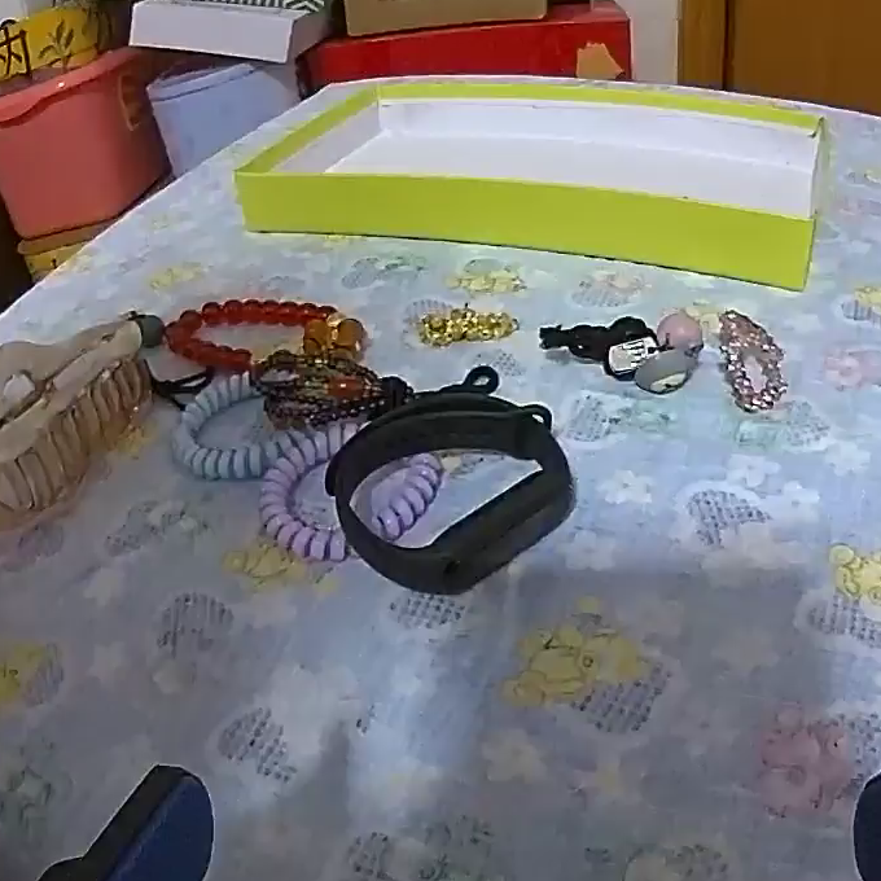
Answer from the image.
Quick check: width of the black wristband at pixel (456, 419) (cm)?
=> Just about 6.4 cm.
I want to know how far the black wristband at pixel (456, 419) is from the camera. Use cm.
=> Close to 22.3 cm.
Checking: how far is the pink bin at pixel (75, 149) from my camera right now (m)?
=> Roughly 0.766 m.
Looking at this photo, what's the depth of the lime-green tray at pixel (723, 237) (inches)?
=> Somewhere near 11.6 in.
